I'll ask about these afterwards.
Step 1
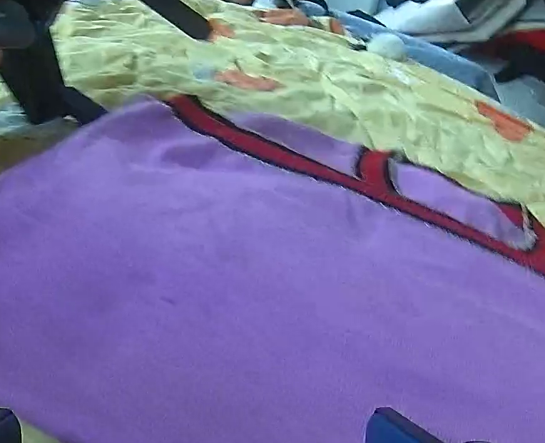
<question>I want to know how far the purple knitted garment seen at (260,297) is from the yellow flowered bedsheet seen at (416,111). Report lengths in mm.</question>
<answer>~410 mm</answer>
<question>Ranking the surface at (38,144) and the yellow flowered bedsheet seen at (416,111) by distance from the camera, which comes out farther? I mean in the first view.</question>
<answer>The yellow flowered bedsheet seen at (416,111)</answer>
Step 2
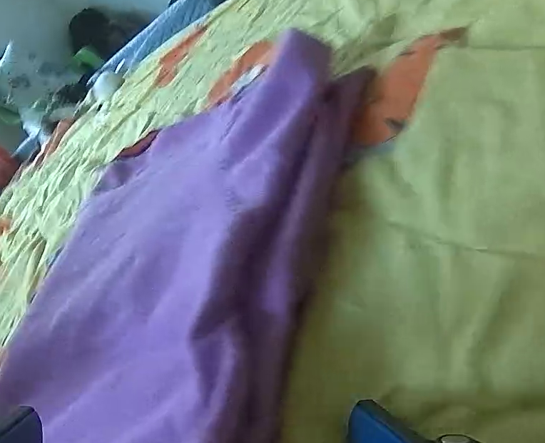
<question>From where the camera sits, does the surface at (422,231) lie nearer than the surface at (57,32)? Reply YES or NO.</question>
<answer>YES</answer>
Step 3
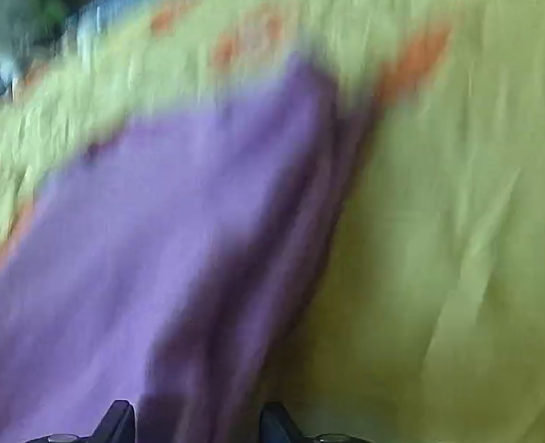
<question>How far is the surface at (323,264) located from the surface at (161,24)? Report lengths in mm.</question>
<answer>~565 mm</answer>
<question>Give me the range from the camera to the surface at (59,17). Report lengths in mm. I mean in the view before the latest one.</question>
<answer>~2946 mm</answer>
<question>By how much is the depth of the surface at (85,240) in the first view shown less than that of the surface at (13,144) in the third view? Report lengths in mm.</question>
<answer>451 mm</answer>
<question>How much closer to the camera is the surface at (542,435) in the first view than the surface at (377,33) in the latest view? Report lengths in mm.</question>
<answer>132 mm</answer>
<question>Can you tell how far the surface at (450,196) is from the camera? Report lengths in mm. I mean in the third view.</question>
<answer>~200 mm</answer>
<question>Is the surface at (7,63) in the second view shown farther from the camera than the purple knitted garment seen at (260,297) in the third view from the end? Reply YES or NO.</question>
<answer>YES</answer>
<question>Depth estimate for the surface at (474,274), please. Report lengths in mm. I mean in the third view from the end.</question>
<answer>~294 mm</answer>
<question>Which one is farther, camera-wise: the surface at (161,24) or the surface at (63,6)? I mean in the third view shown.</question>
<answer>The surface at (63,6)</answer>
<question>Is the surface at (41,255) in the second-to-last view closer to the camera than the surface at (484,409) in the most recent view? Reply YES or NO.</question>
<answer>NO</answer>
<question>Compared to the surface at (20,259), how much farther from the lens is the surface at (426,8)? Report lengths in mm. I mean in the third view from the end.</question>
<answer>~1686 mm</answer>
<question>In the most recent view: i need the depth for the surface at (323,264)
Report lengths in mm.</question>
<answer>~210 mm</answer>
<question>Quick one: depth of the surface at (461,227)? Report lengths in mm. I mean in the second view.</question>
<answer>~168 mm</answer>
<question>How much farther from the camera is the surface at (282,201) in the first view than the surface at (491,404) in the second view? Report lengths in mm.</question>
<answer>188 mm</answer>
